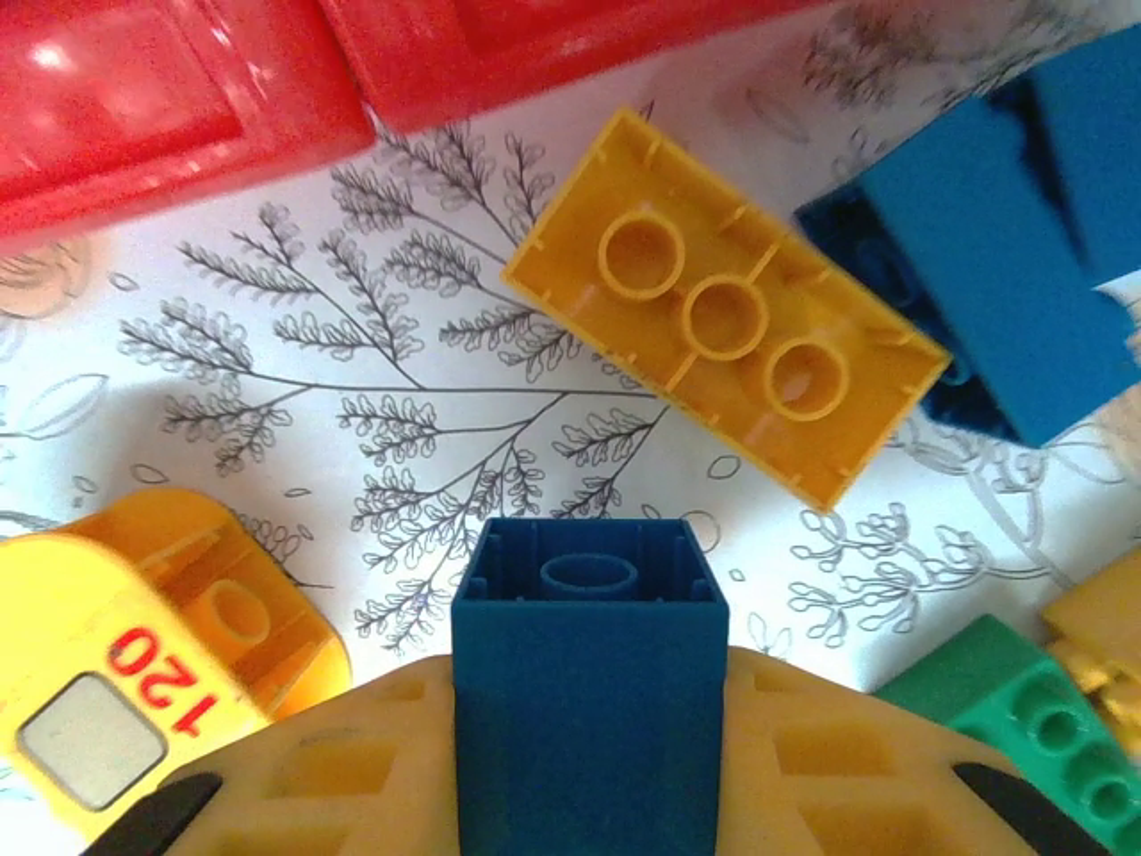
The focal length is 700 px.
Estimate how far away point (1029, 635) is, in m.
0.136
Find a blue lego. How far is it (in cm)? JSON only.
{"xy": [592, 625], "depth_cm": 7.9}
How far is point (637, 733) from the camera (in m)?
0.080
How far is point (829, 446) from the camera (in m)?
0.111
